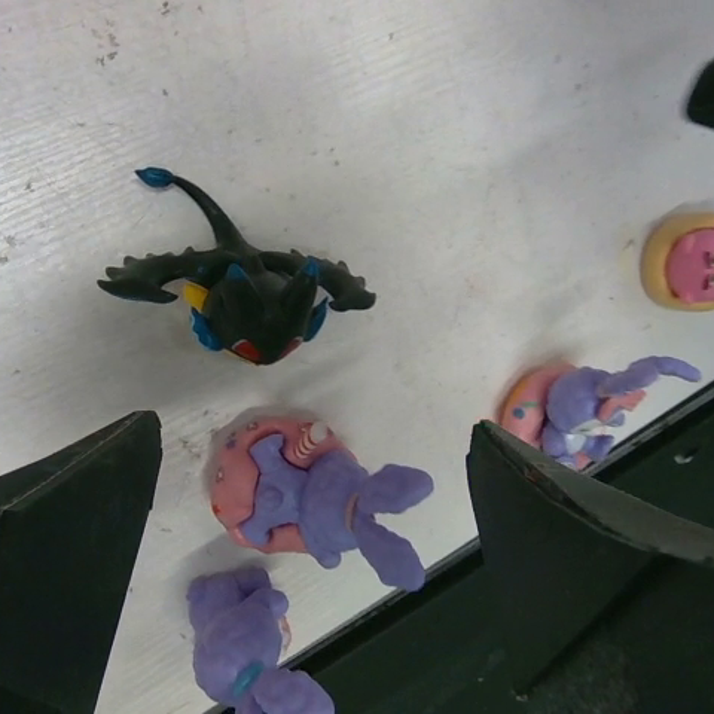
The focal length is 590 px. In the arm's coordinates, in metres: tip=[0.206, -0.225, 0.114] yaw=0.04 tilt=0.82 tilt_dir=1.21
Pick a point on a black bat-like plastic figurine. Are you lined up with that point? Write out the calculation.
Black bat-like plastic figurine: at (250, 296)
Where the gripper would land, going straight down: (227, 372)
Offset right in the picture ≈ -0.005 m (measured in the arm's xy plane; from this camera angle, the point appears right of the landing spot)
Offset up in the picture ≈ 0.032 m
Picture right, in the arm's axes = (cos(yaw), sin(yaw)) = (cos(0.04), sin(0.04)) = (0.999, 0.040)
Picture up, in the arm's axes = (-sin(yaw), cos(yaw)) = (-0.040, 0.999)
Move = offset right × picture right + offset up × picture up = -0.005 × (0.999, 0.040) + 0.032 × (-0.040, 0.999) = (-0.006, 0.032) m
Goal = tip + move = (0.206, -0.225) + (-0.006, 0.032) = (0.200, -0.193) m
Distance to move = √((-0.006)² + 0.032²) = 0.033 m
Lined up (within 0.02 m)? 0.033 ≥ 0.02, so no
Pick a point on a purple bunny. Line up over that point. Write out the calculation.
Purple bunny: at (332, 499)
Where the gripper would land, going straight down: (227, 372)
Offset right in the picture ≈ 0.026 m
Offset up in the picture ≈ -0.040 m
Picture right, in the arm's axes = (cos(yaw), sin(yaw)) = (cos(0.04), sin(0.04)) = (0.999, 0.040)
Picture up, in the arm's axes = (-sin(yaw), cos(yaw)) = (-0.040, 0.999)
Move = offset right × picture right + offset up × picture up = 0.026 × (0.999, 0.040) + (-0.040) × (-0.040, 0.999) = (0.028, -0.039) m
Goal = tip + move = (0.206, -0.225) + (0.028, -0.039) = (0.234, -0.264) m
Distance to move = √(0.028² + (-0.039)²) = 0.048 m
Already lined up (within 0.02 m)? 0.048 ≥ 0.02, so no
